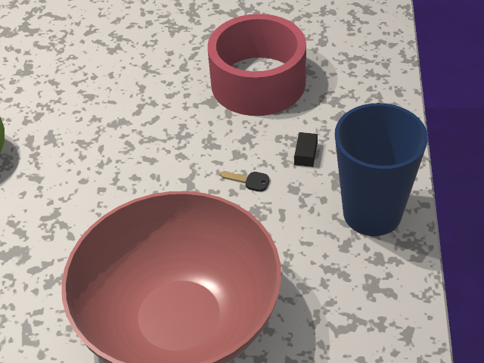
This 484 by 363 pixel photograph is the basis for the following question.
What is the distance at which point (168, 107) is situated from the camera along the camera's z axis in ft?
2.657

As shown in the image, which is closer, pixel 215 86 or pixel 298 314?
pixel 298 314

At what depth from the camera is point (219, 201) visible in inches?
25.77

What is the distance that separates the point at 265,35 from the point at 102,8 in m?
0.199

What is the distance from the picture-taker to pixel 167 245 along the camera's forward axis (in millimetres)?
677

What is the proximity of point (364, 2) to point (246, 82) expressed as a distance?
212 millimetres

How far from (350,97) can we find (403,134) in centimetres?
14.5

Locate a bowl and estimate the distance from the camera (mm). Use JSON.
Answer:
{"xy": [172, 280], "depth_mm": 671}

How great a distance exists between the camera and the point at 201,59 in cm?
85.4

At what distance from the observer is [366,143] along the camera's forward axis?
0.688 metres

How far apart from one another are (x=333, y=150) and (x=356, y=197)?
0.110m

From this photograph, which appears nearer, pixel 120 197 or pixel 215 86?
pixel 120 197

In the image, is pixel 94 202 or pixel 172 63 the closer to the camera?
pixel 94 202

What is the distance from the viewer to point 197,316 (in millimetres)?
648

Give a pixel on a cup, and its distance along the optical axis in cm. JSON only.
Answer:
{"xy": [377, 145], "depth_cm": 69.0}

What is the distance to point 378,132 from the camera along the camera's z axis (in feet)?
2.235

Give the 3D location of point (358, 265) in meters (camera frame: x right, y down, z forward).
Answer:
(0.093, 0.067, 0.677)

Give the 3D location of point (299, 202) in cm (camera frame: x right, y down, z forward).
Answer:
(4.9, 1.8, 72.4)

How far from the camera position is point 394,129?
67.4 centimetres
